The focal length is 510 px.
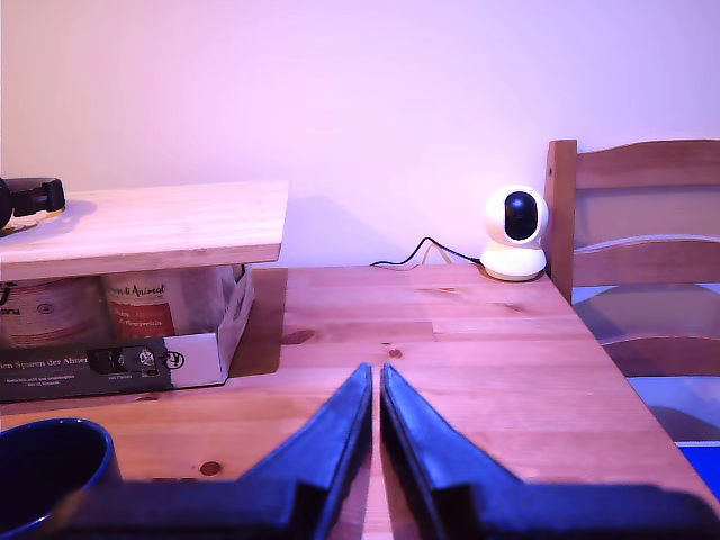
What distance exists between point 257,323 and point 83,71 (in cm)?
40.6

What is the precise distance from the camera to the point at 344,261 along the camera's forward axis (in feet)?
2.506

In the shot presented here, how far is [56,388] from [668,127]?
2.516 feet

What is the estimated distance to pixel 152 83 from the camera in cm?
66.3

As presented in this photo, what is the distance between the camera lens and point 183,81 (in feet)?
2.175

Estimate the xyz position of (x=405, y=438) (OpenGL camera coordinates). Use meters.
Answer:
(0.007, -0.030, -0.091)

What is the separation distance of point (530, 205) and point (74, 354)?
0.527 metres

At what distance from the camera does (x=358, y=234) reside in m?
0.749

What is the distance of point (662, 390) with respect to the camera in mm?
757

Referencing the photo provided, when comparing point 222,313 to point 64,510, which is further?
point 222,313

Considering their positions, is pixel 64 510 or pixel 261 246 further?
pixel 261 246

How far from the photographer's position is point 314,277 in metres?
0.668

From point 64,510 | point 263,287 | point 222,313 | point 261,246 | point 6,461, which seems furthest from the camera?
point 263,287

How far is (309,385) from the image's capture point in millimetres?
449

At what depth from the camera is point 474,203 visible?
2.396 feet

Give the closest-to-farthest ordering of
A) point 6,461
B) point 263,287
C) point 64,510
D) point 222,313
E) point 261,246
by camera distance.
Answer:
point 64,510 → point 6,461 → point 261,246 → point 222,313 → point 263,287

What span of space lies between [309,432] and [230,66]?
65.4cm

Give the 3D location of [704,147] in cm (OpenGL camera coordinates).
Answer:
(43.7, 15.8, -66.5)

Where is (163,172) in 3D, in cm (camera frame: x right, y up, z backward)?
(-28.0, 13.4, -70.8)

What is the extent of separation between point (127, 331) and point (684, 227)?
2.330 ft

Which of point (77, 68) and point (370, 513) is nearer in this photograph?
point (370, 513)

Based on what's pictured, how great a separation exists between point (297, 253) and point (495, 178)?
30.5cm

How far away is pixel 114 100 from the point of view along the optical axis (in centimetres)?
67.0
